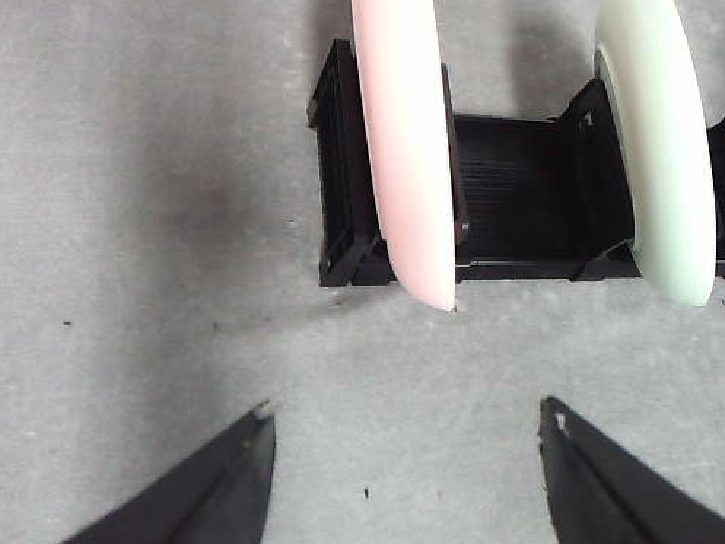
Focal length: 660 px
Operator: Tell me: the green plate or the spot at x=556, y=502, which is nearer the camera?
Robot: The spot at x=556, y=502.
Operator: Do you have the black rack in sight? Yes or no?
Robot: Yes.
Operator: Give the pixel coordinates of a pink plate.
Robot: x=407, y=102
